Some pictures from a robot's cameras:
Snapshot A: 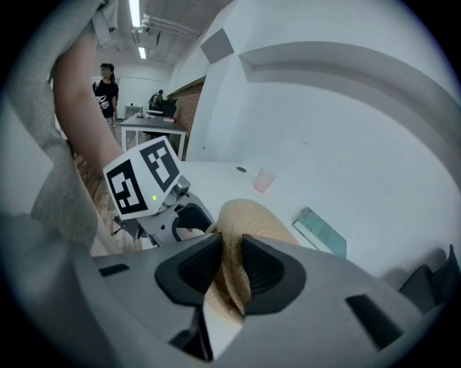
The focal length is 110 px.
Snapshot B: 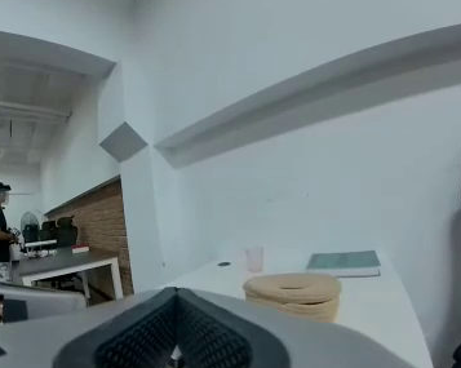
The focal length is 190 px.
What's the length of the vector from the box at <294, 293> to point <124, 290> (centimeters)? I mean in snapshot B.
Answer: 202.8 cm
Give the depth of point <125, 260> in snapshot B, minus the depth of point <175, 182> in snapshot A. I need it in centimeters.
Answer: 154.2 cm
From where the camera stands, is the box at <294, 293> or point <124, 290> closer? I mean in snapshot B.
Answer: the box at <294, 293>
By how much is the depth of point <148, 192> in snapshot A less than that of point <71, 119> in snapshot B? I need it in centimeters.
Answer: 232.6 cm
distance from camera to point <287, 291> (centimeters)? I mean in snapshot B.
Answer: 37.7 cm
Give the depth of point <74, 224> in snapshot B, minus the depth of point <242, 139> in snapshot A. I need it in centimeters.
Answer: 185.2 cm
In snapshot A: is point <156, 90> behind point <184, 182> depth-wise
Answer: yes
